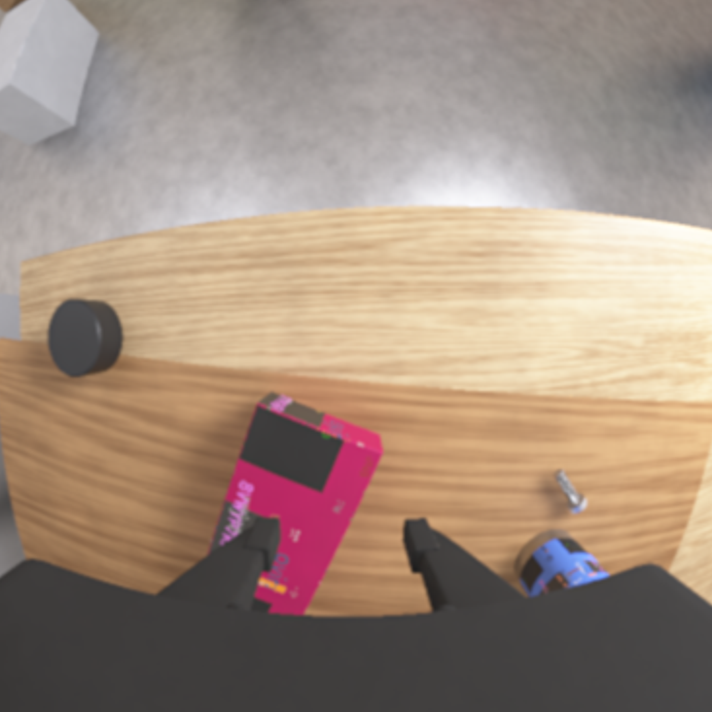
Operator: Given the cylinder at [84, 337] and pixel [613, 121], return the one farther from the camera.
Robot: Pixel [613, 121]
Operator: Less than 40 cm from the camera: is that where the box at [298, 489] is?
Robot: Yes
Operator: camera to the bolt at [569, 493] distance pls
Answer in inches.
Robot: 9.3 in
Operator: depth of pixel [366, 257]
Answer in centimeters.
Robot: 23.6 cm
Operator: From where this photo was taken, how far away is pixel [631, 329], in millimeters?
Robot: 237 mm
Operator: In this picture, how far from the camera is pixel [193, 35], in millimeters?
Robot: 794 mm
